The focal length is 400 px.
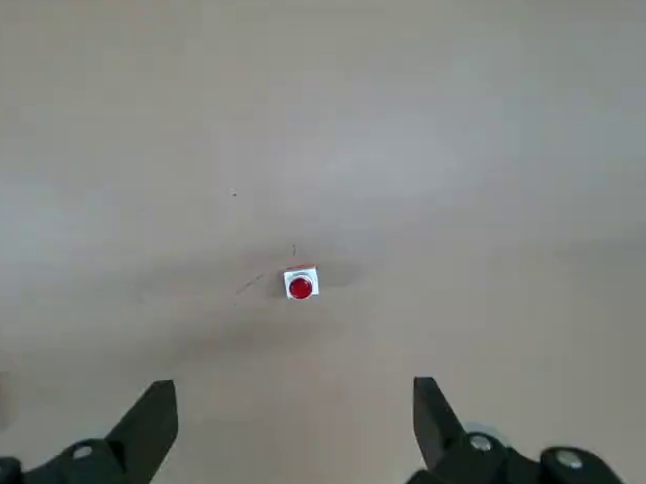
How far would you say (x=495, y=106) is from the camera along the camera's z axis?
498 mm

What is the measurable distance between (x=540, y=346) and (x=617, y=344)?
10.2 cm

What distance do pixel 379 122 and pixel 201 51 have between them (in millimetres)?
233

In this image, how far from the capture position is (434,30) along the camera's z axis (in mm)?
489

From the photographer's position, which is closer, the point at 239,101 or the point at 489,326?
the point at 239,101

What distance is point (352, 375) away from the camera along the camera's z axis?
52.4cm

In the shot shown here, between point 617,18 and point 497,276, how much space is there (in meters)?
0.349

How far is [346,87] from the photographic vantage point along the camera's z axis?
492mm

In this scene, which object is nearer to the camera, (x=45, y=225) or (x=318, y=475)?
(x=45, y=225)

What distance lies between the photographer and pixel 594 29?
0.493 m

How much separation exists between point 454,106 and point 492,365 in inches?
13.26

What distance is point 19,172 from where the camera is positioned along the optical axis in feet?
1.615

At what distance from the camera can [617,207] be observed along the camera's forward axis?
20.17 inches

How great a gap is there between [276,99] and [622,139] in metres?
0.437

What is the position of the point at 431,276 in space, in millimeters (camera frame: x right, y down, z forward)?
(138, 44, 516)

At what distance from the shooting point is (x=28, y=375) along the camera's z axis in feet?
1.681

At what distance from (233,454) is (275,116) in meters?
0.440

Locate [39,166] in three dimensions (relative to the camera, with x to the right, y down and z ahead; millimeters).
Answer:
(-352, -93, 492)

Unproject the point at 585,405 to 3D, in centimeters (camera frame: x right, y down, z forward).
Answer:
(34.9, 21.8, 53.4)

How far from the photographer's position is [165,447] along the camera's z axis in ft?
0.422
